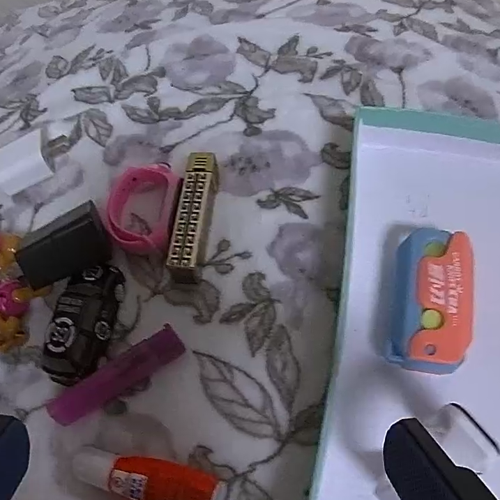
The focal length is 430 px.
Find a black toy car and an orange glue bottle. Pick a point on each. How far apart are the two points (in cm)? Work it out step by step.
Black toy car: at (84, 313), depth ≈ 22.1 cm
Orange glue bottle: at (158, 486), depth ≈ 17.8 cm
Offset in the image plane ≈ 8.7 cm
Depth offset = 22.1 - 17.8 = 4.3 cm
Distance = √(offset in the image plane² + depth offset²) = √(8.7² + 4.3²) = 9.7 cm
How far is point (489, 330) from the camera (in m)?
0.18
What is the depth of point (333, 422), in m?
0.19
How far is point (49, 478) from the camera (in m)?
0.21
